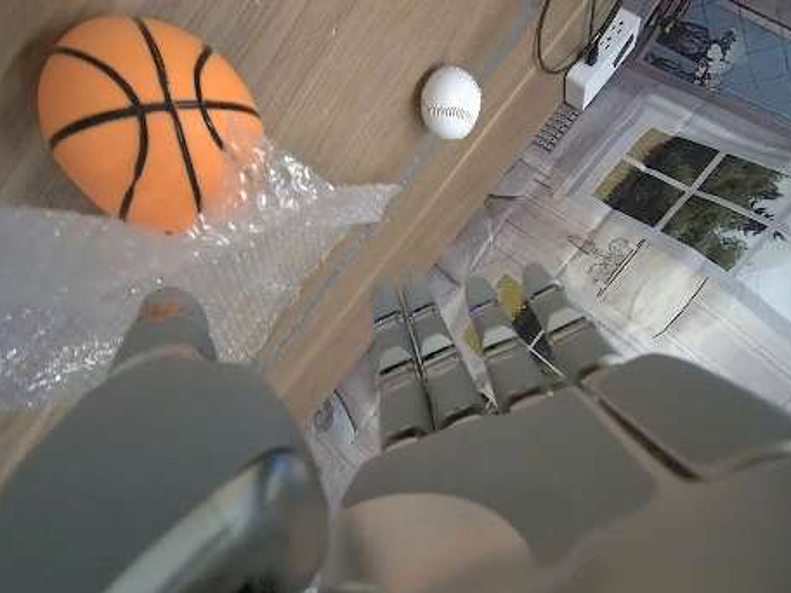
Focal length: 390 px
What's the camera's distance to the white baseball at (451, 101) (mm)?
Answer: About 450 millimeters from the camera.
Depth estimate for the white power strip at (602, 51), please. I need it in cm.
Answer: Close to 68.1 centimeters.
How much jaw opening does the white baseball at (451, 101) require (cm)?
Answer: roughly 7.4 centimeters
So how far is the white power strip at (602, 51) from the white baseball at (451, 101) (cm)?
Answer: Around 42.0 centimeters.
